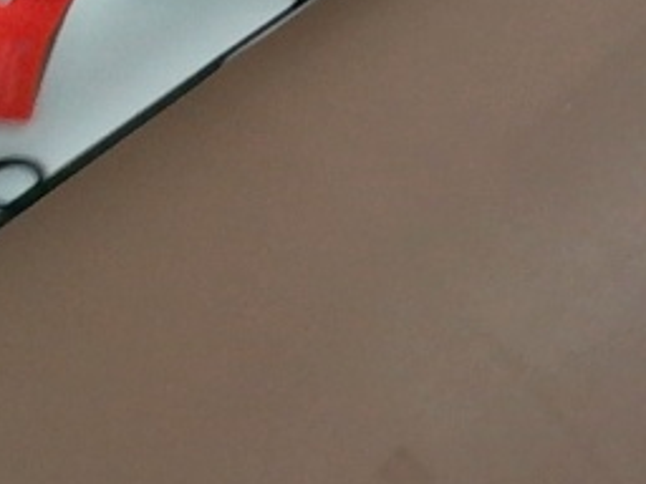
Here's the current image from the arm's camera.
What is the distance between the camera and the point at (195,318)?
23.9 inches.
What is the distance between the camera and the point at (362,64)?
26.0 inches.
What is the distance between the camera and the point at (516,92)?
25.5 inches.
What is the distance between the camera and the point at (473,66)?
25.8 inches.
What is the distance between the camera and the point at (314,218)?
24.7 inches.
